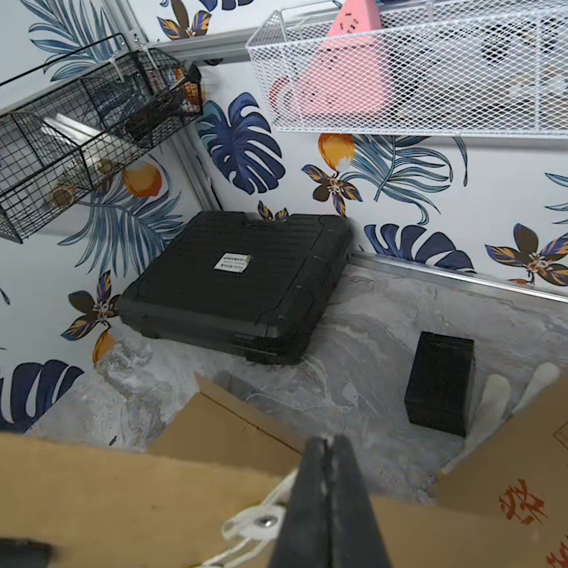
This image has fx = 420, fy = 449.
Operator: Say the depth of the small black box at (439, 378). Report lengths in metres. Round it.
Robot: 0.51
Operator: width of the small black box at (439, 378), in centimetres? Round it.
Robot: 7
